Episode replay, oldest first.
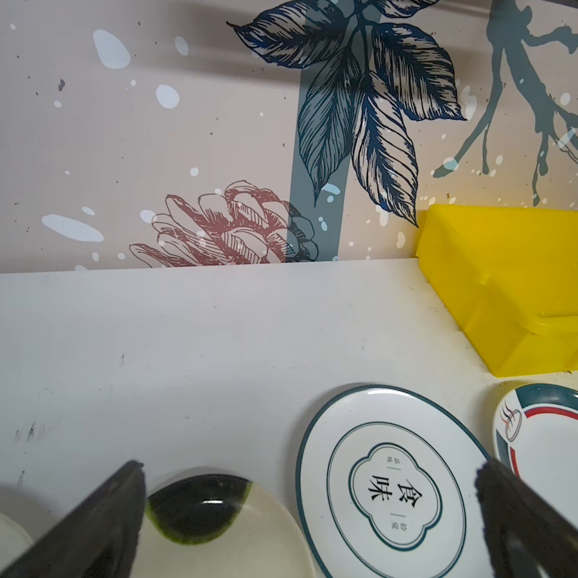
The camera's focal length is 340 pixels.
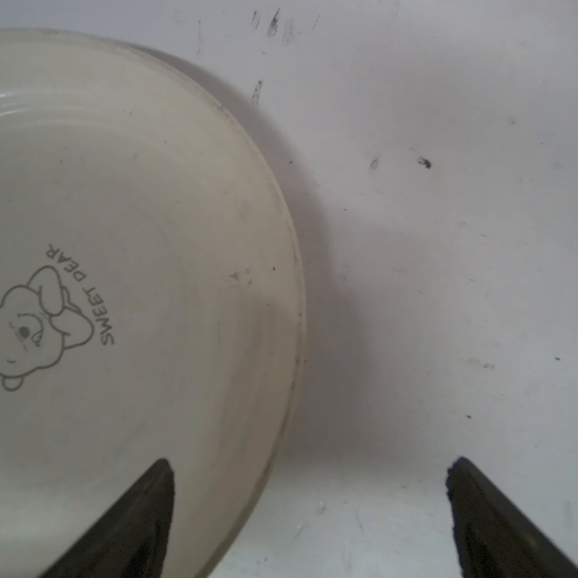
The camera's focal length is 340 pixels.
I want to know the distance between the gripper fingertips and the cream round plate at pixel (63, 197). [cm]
14.0
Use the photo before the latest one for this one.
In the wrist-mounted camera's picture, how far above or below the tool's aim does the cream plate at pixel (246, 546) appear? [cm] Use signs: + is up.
-18.6
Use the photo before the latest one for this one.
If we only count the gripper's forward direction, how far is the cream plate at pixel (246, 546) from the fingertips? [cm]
8.0
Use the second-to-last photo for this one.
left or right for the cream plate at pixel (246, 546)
left
